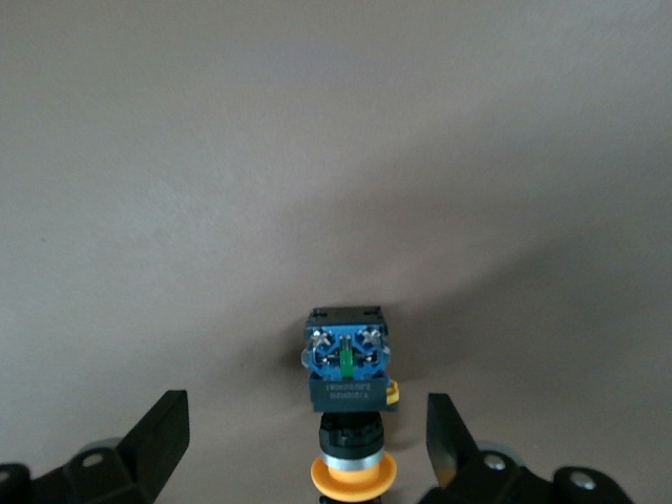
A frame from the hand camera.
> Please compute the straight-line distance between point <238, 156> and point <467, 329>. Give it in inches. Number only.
5.2
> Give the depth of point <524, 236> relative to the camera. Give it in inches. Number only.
7.2
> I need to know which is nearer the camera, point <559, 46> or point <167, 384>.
point <559, 46>
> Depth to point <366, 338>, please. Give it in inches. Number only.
6.6
